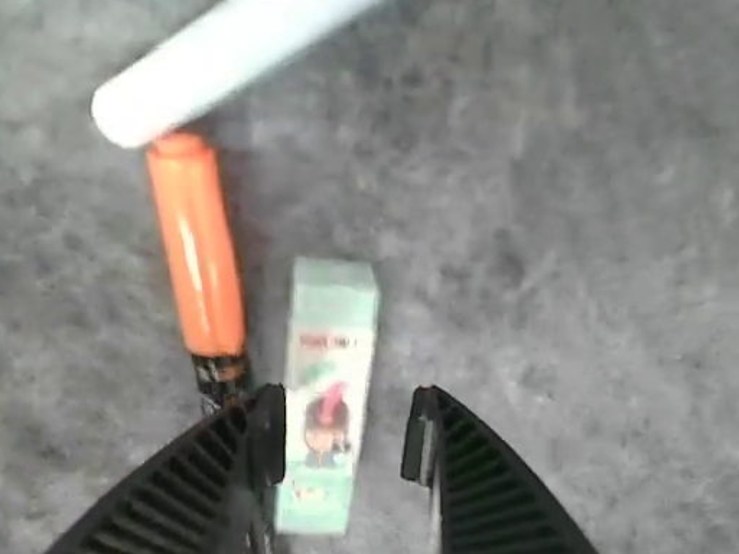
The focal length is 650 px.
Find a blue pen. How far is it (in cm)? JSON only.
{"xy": [257, 33], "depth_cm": 11.3}
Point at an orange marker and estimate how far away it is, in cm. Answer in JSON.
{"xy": [195, 260], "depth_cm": 12.6}
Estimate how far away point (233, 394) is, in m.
0.139
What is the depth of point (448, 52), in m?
0.120
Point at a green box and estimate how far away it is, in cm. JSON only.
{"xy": [332, 336], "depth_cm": 12.8}
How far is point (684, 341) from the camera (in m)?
0.144
